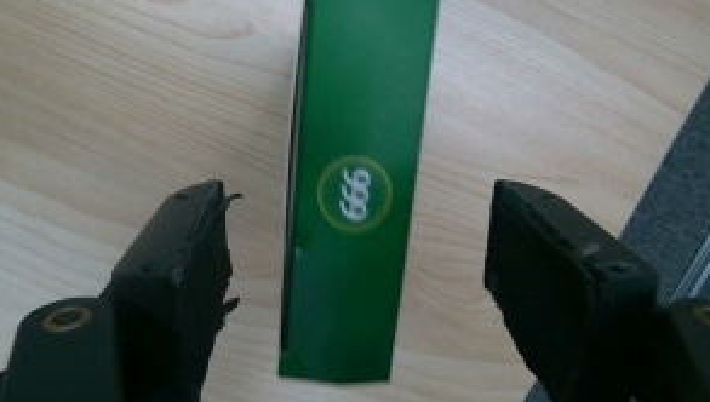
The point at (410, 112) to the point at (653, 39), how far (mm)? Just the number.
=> 207
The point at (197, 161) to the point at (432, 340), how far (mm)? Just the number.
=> 152
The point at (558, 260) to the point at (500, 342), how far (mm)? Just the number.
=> 223
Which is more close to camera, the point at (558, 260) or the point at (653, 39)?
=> point at (558, 260)
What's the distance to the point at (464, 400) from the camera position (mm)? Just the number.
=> 293
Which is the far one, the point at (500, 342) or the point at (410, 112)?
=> point at (500, 342)
